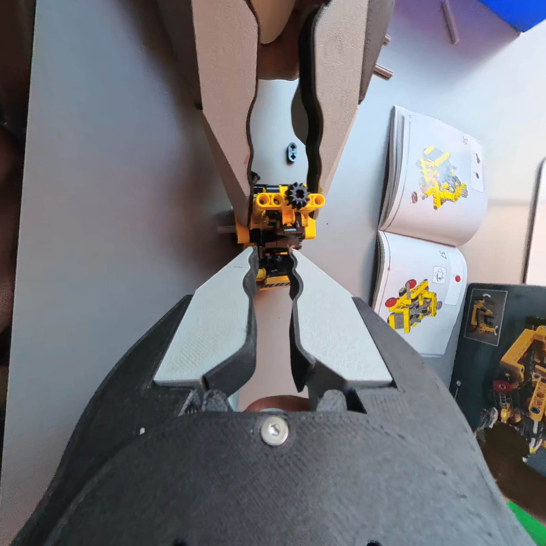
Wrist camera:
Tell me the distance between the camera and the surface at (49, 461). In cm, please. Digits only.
15.3
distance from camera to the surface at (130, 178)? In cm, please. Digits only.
16.2
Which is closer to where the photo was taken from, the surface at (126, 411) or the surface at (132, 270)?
surface at (126, 411)
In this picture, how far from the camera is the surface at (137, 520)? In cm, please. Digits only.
3.8
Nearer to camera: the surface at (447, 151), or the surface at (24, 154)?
surface at (24, 154)
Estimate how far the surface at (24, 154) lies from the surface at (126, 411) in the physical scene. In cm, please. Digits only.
18.6
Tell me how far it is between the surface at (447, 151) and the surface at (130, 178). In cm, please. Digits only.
27.7
